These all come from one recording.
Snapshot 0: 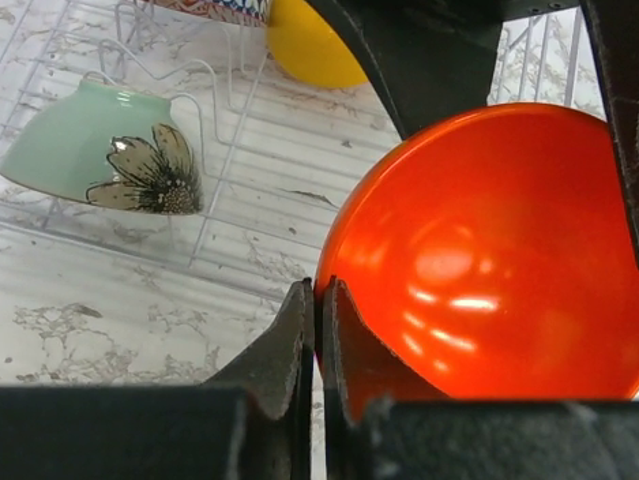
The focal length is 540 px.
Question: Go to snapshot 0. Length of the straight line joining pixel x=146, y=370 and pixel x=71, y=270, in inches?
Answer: Approximately 3.7 inches.

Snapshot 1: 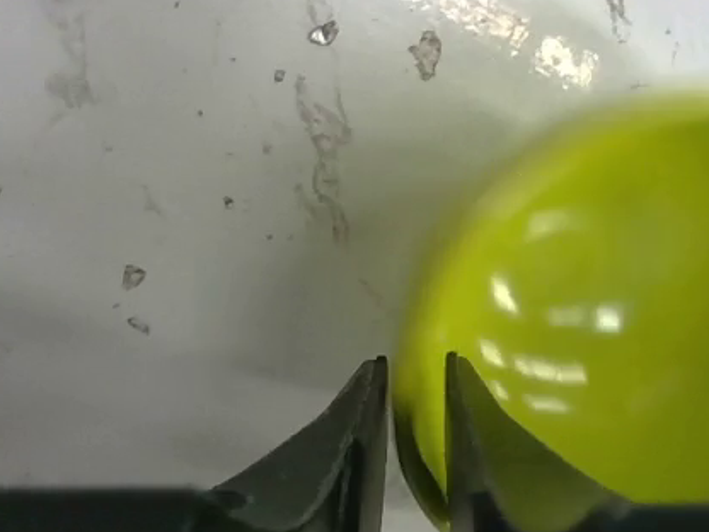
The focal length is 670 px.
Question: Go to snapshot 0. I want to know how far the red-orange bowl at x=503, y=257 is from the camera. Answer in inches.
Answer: Approximately 7.0 inches.

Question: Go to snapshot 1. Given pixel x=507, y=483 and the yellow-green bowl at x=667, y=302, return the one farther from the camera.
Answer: The yellow-green bowl at x=667, y=302.

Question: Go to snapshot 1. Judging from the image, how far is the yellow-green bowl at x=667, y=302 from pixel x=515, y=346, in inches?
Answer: Approximately 1.8 inches.

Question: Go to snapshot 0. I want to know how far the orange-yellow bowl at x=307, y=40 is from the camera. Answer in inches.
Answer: Approximately 15.2 inches.

